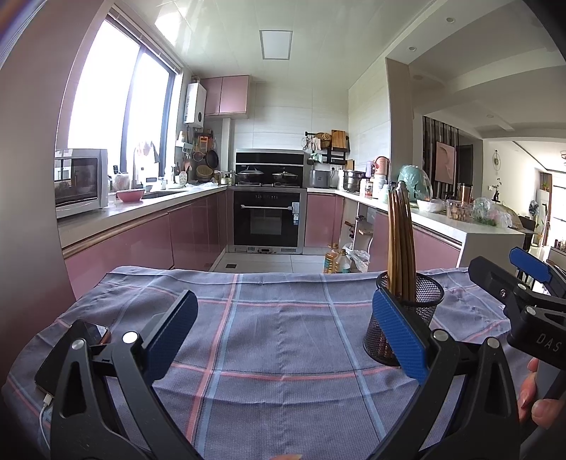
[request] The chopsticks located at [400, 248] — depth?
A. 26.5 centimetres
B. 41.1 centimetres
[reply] A
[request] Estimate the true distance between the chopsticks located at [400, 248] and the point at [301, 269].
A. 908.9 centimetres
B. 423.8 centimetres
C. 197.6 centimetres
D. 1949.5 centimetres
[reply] C
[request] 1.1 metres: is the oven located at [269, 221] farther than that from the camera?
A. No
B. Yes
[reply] B
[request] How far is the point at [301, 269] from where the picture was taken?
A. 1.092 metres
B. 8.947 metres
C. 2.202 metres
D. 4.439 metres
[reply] C
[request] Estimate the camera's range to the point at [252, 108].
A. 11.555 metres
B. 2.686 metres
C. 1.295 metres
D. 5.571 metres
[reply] B
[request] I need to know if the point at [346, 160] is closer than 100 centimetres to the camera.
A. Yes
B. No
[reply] B
